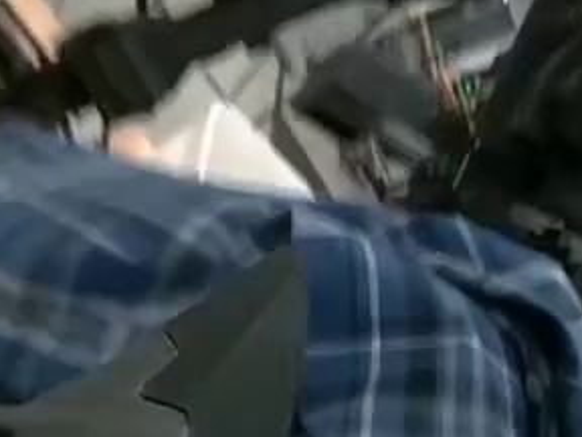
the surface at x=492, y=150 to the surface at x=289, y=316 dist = 14.3 centimeters
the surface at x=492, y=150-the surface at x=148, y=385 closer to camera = the surface at x=148, y=385
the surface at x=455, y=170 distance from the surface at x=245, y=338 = 15.5 centimeters
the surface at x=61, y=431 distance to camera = 4.3 centimeters
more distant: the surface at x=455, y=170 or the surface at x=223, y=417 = the surface at x=455, y=170
